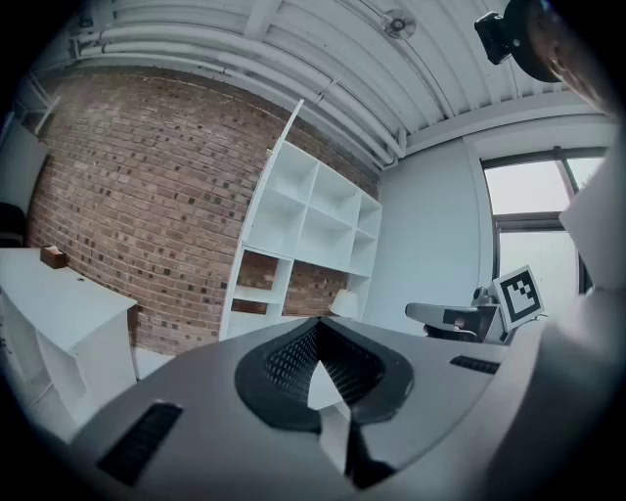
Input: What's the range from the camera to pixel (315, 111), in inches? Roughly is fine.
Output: 42 inches or so.
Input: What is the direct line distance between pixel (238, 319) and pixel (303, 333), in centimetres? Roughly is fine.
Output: Around 97 centimetres, point to point.
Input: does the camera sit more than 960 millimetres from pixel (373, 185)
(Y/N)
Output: Y
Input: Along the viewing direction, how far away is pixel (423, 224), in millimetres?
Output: Its depth is about 1212 millimetres.
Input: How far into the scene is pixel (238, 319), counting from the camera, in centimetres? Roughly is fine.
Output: It's about 83 centimetres away.
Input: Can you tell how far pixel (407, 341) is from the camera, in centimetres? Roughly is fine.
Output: About 7 centimetres from the camera.
